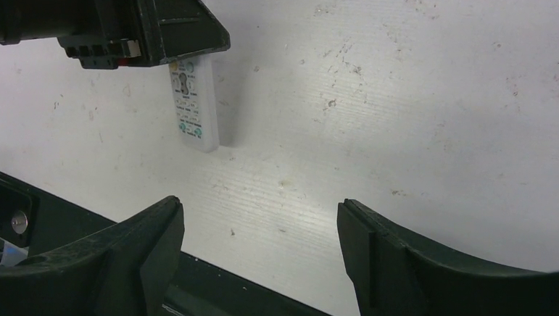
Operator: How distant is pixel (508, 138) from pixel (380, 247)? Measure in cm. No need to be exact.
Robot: 19 centimeters
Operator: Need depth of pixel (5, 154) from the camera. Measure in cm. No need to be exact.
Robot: 41 centimeters
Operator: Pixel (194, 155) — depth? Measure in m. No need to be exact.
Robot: 0.31 meters
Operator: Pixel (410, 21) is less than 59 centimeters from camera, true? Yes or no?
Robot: yes
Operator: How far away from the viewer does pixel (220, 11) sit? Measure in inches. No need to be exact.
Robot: 12 inches
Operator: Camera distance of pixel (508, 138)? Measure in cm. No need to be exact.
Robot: 23 centimeters
